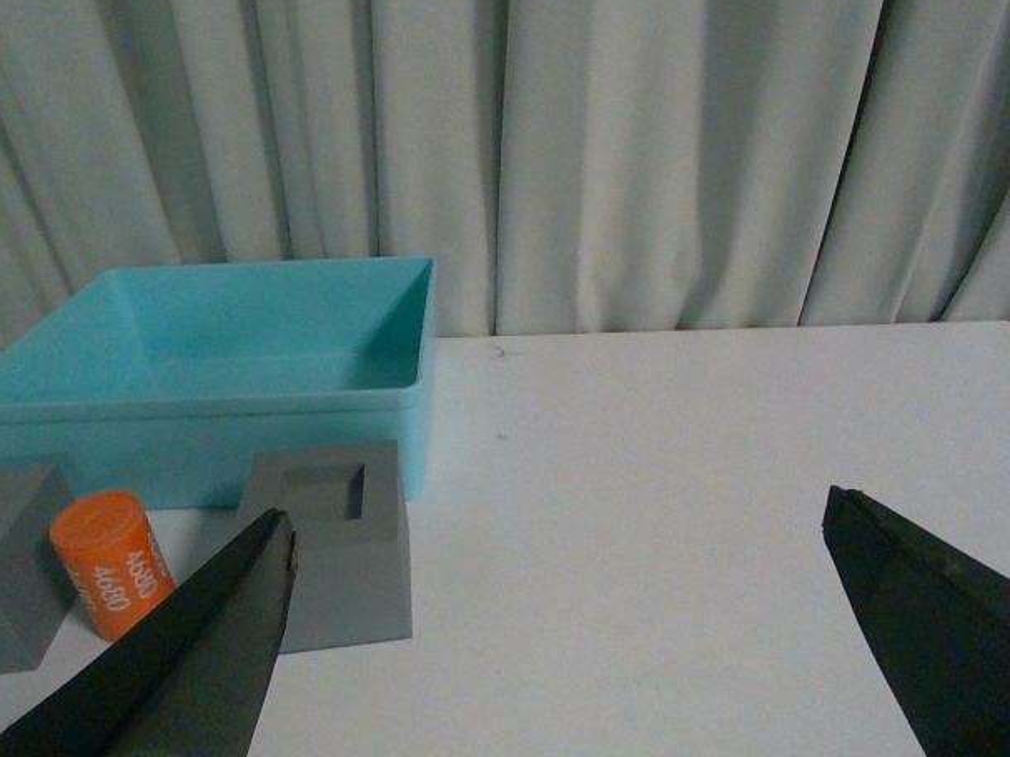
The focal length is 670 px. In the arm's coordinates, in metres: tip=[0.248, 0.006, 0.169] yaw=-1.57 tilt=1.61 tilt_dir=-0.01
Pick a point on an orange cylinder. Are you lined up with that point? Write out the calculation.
Orange cylinder: at (105, 544)
Going straight down, the gripper lands: below the picture
Gap right in the picture ≈ -0.214 m
Gap up in the picture ≈ 0.190 m
Picture right, in the arm's axes = (cos(yaw), sin(yaw)) = (cos(-1.57), sin(-1.57)) = (0.001, -1.000)
Picture up, in the arm's axes = (-sin(yaw), cos(yaw)) = (1.000, 0.001)
Move = gap right * picture right + gap up * picture up = -0.214 * (0.001, -1.000) + 0.190 * (1.000, 0.001) = (0.190, 0.214) m
Goal = tip + move = (0.248, 0.006) + (0.190, 0.214) = (0.438, 0.220) m
Length of the move = sqrt(0.190^2 + 0.214^2) = 0.286 m
Lined up (within 0.02 m)? 0.286 >= 0.02, so no
